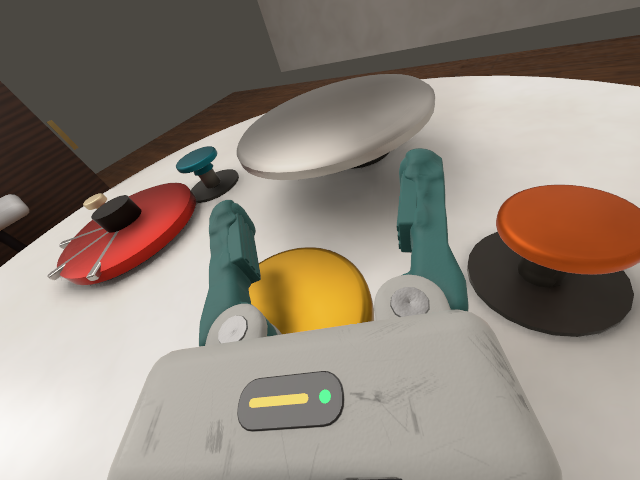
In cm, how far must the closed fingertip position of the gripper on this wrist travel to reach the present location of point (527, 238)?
13.0

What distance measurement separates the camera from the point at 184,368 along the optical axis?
0.05 metres

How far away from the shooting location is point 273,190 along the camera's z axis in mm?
398

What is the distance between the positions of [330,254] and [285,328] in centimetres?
4.2

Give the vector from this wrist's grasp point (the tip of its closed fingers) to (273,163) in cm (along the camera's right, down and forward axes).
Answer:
(-4.7, -5.6, 13.6)

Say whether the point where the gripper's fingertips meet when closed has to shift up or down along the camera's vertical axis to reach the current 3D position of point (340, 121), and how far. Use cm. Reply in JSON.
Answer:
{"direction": "up", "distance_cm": 11.1}

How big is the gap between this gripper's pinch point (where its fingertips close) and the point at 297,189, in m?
0.27

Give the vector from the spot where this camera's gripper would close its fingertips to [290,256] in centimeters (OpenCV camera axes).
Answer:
(-1.6, 3.1, 1.5)

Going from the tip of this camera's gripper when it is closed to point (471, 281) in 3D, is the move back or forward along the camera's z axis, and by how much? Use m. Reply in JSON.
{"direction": "forward", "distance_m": 0.083}

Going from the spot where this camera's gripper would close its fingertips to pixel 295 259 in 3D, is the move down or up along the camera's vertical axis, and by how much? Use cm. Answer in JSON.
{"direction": "down", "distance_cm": 3.2}

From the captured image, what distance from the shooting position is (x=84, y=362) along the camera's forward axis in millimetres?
263

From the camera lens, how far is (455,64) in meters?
2.66

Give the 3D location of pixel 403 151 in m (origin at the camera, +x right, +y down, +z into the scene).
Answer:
(0.122, -0.130, 0.371)

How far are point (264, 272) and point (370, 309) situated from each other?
0.193 feet

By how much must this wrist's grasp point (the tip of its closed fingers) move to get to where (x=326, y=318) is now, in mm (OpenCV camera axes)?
(3, 54, -16)

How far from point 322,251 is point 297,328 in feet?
0.14

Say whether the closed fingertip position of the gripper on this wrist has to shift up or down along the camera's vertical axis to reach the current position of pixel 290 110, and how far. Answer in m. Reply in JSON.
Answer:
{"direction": "up", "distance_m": 0.163}

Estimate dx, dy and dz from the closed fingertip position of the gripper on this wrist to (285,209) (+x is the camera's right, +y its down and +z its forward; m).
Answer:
(-0.048, -0.021, 0.232)

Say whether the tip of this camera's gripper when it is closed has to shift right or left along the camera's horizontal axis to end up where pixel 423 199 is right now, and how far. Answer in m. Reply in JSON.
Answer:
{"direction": "right", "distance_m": 0.036}

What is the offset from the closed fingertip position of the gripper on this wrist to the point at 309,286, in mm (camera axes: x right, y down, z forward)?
(-5, 44, -2)
